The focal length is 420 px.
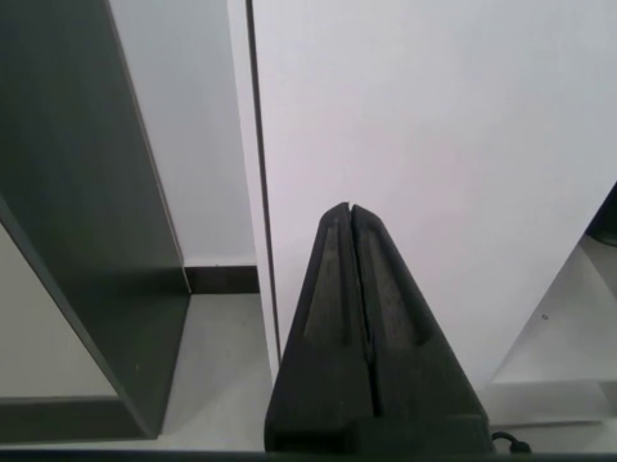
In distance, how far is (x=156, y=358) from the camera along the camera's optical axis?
55.5 centimetres

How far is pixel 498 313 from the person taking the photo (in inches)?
14.33

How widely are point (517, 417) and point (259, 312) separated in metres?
0.411

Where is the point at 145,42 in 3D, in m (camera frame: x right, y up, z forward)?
(-0.176, 0.204, 0.459)

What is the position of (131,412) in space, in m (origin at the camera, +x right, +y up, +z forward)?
(-0.207, -0.214, 0.491)

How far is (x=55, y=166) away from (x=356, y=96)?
257mm

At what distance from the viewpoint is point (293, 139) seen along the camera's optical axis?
244mm

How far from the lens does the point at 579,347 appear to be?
0.508 meters

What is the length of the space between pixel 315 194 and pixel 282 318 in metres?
0.144

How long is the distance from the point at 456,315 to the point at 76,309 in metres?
0.331

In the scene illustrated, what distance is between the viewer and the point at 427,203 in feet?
0.910

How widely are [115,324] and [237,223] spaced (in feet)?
0.802

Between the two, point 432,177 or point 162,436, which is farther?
point 162,436

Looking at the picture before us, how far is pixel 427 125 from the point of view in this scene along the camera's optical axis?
0.781 feet

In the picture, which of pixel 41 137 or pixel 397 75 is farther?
pixel 41 137

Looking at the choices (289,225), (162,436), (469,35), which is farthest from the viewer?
(162,436)

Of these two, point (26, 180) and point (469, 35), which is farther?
point (26, 180)

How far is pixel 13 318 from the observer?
0.360m

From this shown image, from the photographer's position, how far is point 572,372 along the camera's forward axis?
48.7 centimetres

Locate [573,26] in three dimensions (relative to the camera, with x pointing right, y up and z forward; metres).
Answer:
(0.131, 0.101, 0.203)

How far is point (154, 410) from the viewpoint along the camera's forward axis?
1.777ft

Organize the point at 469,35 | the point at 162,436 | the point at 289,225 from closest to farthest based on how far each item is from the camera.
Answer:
the point at 469,35
the point at 289,225
the point at 162,436

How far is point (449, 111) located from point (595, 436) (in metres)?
0.578
